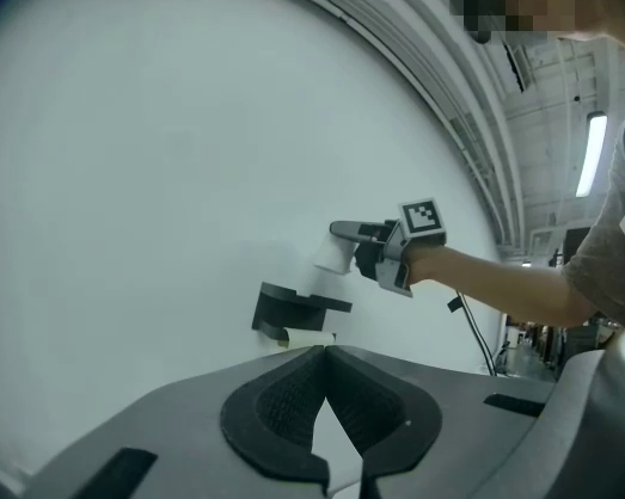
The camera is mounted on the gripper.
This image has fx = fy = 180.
Input: what depth is the surface at column 446, row 174 at
A: 101.2 centimeters B: 205.0 centimeters
Output: A
Input: i need the depth for the surface at column 274, row 232
A: 26.5 centimeters B: 37.7 centimeters
Output: B
Input: In this photo, does the surface at column 429, row 146 lie less than 200 centimeters from the point the shot was taken from?
A: Yes B: No
Output: A
Input: Depth of the surface at column 349, row 227 from the viewer?
A: 46.7 centimeters B: 19.8 centimeters C: 30.4 centimeters
Output: C
Input: How far is the surface at column 349, row 227 away from the surface at column 274, row 232?
A: 34.3 centimeters B: 16.1 centimeters C: 7.6 centimeters
Output: B
Input: Is the surface at column 424, row 159 located more distant from the camera compared to the surface at column 184, row 353?
A: No B: Yes
Output: B
